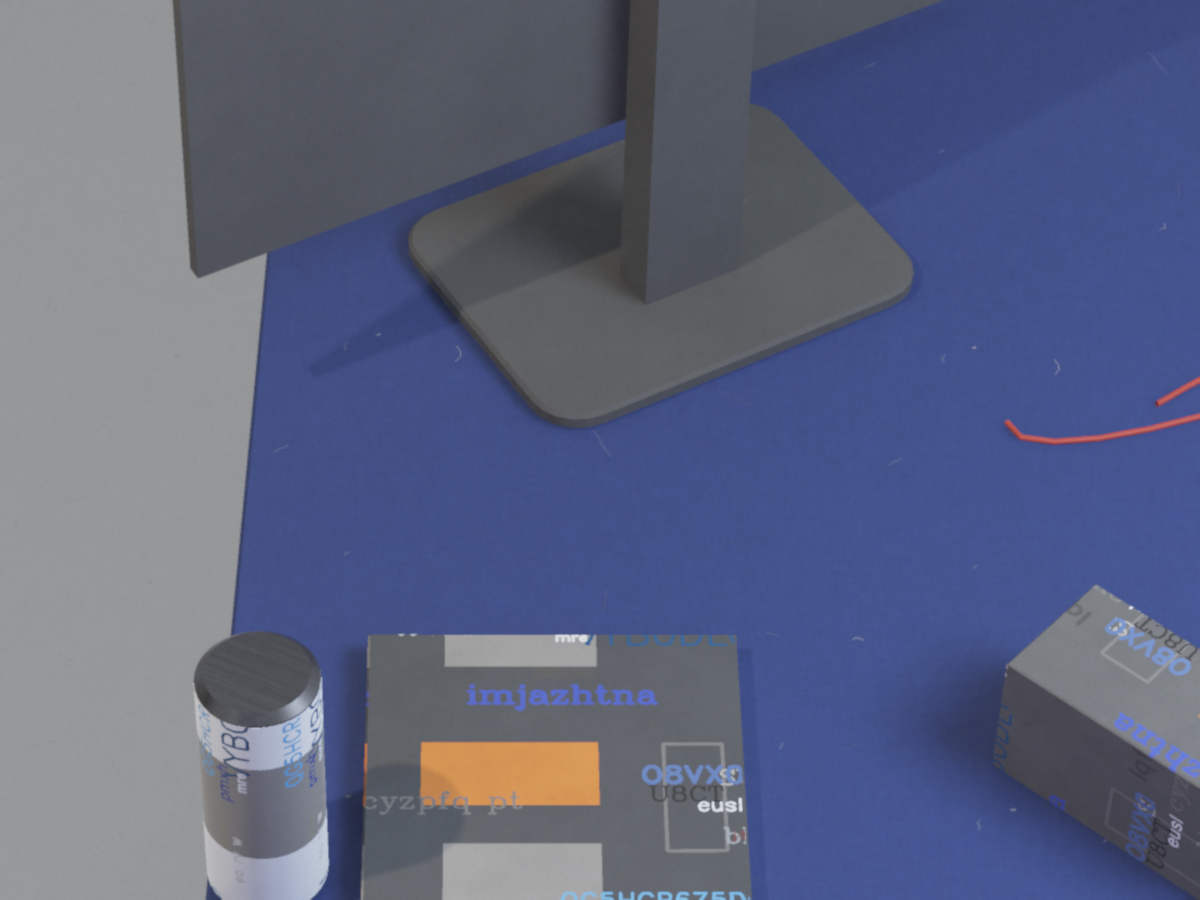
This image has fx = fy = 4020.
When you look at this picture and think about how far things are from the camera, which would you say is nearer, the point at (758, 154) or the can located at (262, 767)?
can located at (262, 767)
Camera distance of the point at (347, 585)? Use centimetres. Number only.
189
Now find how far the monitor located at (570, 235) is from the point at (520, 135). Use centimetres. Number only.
13
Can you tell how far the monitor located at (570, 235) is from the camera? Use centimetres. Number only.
205
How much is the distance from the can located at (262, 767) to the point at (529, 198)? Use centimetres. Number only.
48
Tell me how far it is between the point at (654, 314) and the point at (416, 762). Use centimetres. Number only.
32
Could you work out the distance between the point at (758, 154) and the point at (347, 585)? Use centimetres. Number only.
36
